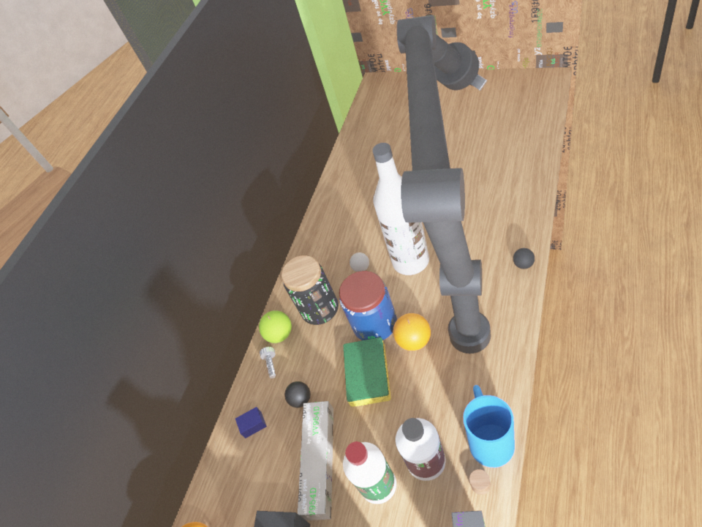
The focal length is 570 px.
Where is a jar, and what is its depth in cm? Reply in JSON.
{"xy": [309, 290], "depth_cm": 102.2}
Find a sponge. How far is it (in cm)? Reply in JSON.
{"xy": [366, 372], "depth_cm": 99.7}
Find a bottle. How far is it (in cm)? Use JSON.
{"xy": [391, 220], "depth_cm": 100.5}
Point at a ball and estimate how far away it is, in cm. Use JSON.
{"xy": [359, 262], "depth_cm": 113.6}
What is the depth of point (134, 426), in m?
1.057
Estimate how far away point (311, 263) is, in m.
1.035
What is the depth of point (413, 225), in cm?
102.8
